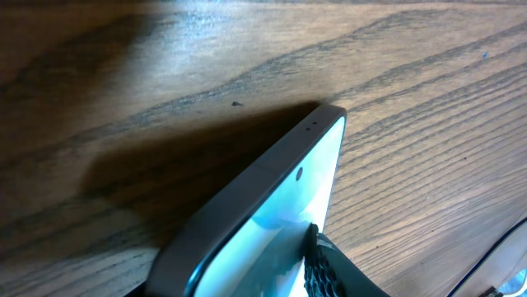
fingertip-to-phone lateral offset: left: 0.6 cm
